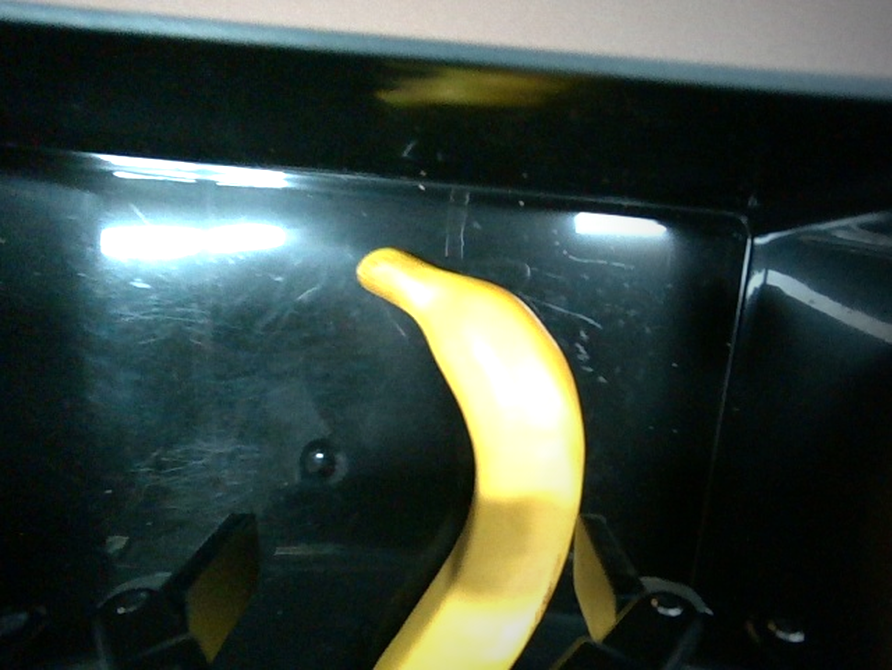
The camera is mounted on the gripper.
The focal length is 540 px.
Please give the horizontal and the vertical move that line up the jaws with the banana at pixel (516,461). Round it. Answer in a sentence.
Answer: Translate 3 cm to the right and 2 cm up.
